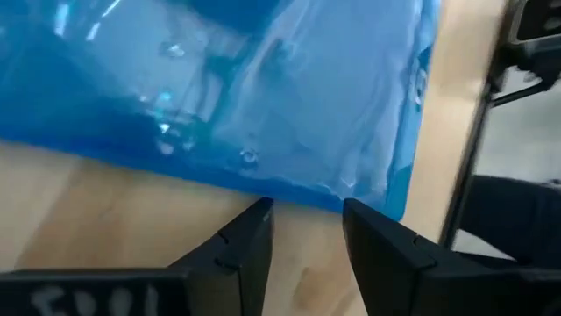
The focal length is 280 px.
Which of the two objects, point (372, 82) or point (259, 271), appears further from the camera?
point (372, 82)

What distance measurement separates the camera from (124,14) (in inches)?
3.29

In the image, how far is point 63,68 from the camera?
7.8 centimetres

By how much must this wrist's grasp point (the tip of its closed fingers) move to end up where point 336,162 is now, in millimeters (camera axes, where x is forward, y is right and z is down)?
(15, 13, -18)

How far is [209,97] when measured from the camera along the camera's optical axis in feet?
0.31

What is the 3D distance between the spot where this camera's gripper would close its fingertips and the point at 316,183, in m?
0.01

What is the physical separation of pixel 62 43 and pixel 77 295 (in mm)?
74

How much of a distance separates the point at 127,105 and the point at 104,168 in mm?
20

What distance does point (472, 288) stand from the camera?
0.04 m

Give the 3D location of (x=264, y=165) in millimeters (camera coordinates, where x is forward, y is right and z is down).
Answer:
(109, -7, 2)

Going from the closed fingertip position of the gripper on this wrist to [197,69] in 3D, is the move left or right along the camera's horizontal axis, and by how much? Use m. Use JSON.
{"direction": "left", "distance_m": 0.038}

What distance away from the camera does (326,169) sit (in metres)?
0.12

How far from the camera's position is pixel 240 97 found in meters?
0.10

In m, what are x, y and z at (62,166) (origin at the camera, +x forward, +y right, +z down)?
(0.080, -0.063, 0.002)

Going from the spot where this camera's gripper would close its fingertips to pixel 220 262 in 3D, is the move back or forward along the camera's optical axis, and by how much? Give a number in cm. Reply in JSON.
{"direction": "back", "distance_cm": 4.9}

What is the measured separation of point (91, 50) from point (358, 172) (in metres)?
0.11

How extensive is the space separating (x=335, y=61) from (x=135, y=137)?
85mm

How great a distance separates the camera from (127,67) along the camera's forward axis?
85 mm

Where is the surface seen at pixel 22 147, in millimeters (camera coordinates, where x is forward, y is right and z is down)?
(76, -71, -3)

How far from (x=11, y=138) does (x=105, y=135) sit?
2.1 centimetres

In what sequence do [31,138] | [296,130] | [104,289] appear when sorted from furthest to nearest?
1. [296,130]
2. [31,138]
3. [104,289]

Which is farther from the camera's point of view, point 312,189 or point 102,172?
point 312,189

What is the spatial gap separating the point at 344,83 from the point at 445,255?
8.4 cm

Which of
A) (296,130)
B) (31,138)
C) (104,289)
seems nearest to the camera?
(104,289)

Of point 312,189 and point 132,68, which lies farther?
point 312,189

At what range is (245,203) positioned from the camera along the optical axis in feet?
0.35

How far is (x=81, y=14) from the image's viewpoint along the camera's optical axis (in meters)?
0.08
